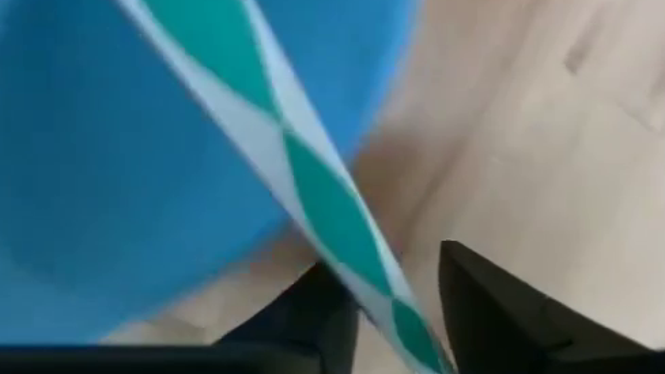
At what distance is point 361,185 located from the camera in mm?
108

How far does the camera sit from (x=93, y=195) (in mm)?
96

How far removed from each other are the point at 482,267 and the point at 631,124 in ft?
0.225

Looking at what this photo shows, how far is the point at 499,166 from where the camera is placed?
11.2cm

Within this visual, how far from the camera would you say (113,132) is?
0.093 metres

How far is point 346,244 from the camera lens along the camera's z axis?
0.066 meters

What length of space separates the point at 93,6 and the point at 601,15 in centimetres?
11.4

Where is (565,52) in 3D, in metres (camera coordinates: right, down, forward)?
(0.058, -0.034, 0.107)

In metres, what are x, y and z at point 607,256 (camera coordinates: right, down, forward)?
(0.080, 0.020, 0.123)

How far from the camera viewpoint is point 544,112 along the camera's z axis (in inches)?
4.32

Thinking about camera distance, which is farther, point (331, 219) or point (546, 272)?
point (546, 272)

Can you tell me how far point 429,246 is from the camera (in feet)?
0.376

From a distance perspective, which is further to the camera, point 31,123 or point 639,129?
point 639,129

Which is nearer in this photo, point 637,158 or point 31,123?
point 31,123

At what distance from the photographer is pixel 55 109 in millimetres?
90

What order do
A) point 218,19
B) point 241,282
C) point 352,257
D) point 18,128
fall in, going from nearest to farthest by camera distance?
point 218,19 < point 352,257 < point 18,128 < point 241,282

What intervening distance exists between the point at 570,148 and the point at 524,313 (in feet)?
0.218

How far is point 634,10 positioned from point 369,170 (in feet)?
0.259

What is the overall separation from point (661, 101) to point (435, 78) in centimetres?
6.5

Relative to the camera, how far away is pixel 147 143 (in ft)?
0.310

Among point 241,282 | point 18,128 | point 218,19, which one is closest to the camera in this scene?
point 218,19

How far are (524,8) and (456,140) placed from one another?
3.5cm

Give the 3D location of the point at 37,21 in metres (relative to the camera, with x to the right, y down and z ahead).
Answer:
(-0.055, -0.031, 0.085)
